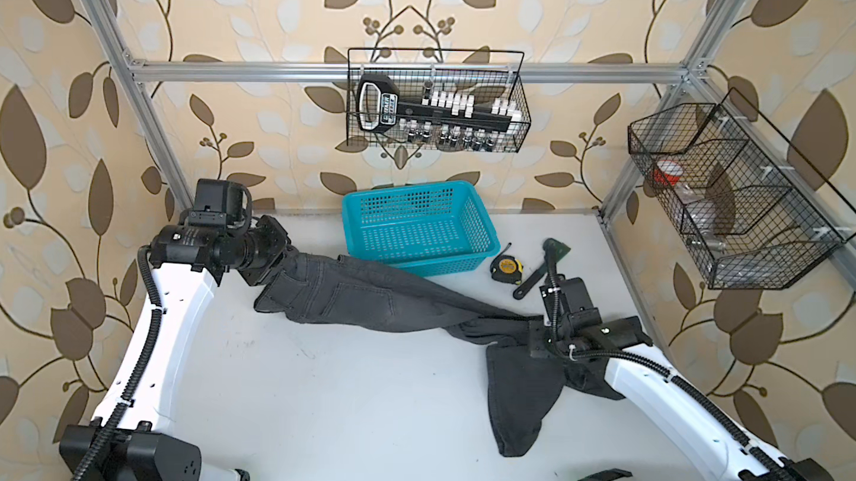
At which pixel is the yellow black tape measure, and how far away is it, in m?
(506, 268), 1.066 m
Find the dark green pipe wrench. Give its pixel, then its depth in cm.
(556, 249), 112.9 cm
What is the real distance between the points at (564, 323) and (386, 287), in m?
0.317
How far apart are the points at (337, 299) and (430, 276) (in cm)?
34.2
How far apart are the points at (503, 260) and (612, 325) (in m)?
0.485
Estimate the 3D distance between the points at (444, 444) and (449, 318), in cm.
24.4
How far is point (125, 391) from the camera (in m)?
0.415
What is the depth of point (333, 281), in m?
0.786
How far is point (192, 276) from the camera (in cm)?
49.1
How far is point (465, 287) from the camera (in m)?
1.078
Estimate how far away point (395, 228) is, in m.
1.197
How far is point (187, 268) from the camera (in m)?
0.492
